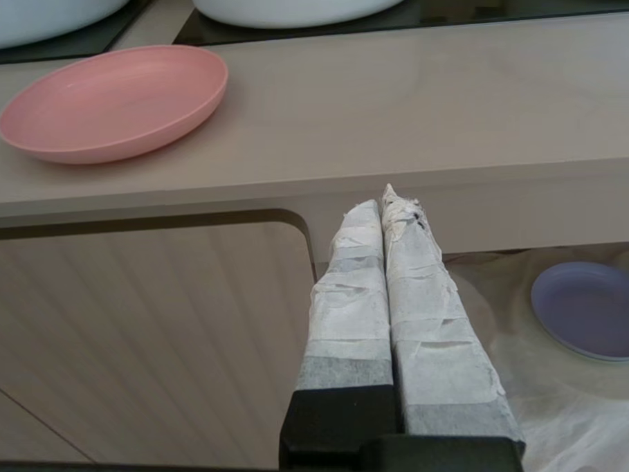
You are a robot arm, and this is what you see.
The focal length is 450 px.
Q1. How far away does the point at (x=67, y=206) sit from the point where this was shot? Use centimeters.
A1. Around 35.3 centimeters.

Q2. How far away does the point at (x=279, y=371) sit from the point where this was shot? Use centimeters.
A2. Around 51.0 centimeters.

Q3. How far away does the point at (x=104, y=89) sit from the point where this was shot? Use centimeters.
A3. Around 47.0 centimeters.

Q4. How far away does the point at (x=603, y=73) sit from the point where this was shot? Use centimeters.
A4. Around 39.3 centimeters.

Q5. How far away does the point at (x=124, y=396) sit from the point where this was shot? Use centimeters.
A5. Around 56.2 centimeters.

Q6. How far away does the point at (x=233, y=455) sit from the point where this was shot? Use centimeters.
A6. Around 69.7 centimeters.

